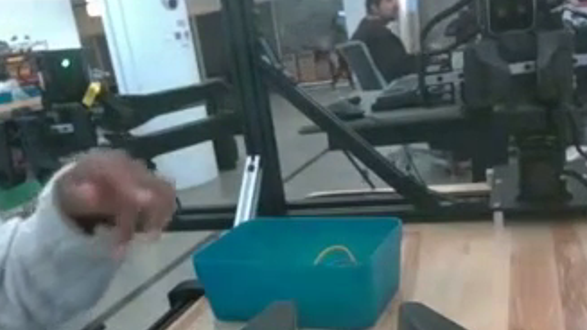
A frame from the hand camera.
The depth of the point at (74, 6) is 483cm.
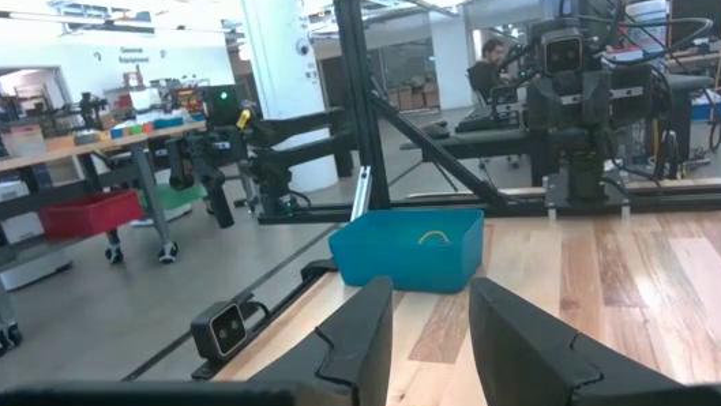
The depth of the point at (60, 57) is 427cm.
